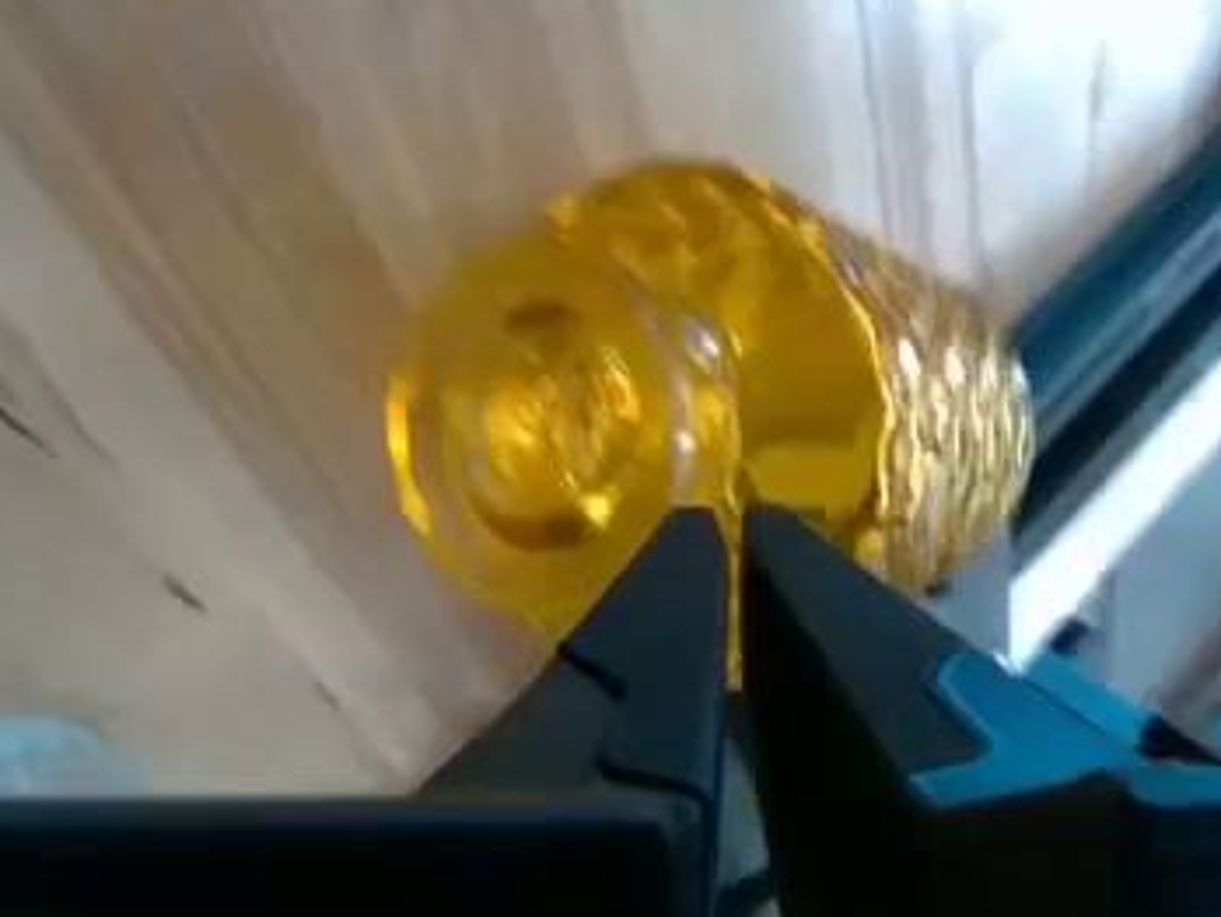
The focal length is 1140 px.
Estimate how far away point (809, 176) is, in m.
0.221
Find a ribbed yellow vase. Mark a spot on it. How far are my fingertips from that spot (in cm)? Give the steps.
Where the fingertips would meet: pixel (734, 556), depth: about 10.9 cm
Ribbed yellow vase: pixel (690, 355), depth: about 13.4 cm
Forward = object depth - fingertip depth = 13.4 - 10.9 = 2.5 cm
Right of the fingertips: about -0.3 cm
Down from the fingertips: about -1.9 cm
Total distance = sqrt(forward^2 + right^2 + down^2) = sqrt(2.5^2 + (-0.3)^2 + (-1.9)^2) = 3.2 cm
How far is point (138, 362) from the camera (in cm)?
14.6
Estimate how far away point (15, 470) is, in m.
0.141
